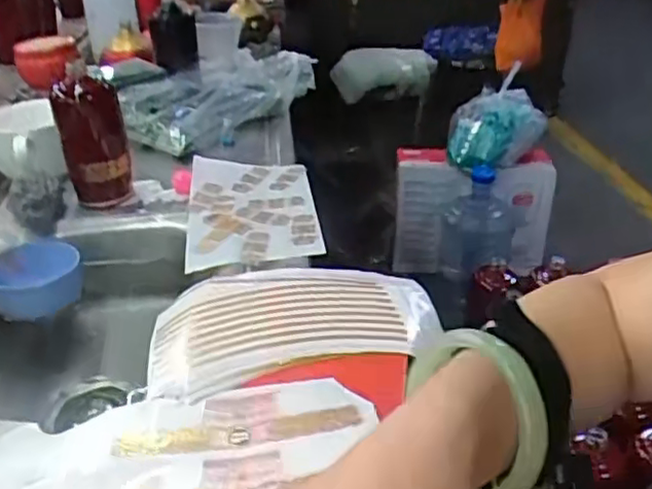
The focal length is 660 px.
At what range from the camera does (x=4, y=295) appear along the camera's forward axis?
29.65 inches

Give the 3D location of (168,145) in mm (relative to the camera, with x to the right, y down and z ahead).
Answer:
(-239, -150, 1000)

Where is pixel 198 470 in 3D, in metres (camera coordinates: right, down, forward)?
(-0.092, 0.164, 0.480)

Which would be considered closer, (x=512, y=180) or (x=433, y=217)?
(x=512, y=180)

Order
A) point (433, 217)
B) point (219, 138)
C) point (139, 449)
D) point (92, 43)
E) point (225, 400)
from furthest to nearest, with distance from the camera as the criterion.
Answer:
point (433, 217), point (92, 43), point (219, 138), point (225, 400), point (139, 449)

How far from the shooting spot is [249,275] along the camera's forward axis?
0.72 metres

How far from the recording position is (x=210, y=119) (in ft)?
3.65

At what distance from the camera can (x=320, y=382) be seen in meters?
0.57

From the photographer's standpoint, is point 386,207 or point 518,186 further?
point 386,207

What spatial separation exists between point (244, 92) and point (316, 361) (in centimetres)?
71.5

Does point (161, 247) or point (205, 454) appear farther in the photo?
point (161, 247)

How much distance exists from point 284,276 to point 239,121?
0.51m

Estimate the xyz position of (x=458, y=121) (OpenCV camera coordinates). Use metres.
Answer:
(0.398, -0.369, 2.004)

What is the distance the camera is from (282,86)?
49.69 inches

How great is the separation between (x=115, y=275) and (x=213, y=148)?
27.4 centimetres

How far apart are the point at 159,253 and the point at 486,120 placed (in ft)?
4.89

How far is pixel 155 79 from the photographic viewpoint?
1.15 metres

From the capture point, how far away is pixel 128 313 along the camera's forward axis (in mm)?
828

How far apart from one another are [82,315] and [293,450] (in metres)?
0.41

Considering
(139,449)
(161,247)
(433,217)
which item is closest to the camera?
(139,449)

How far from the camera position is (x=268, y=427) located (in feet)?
1.70

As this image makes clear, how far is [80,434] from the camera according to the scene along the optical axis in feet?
1.71

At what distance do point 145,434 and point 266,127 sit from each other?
75.0 cm
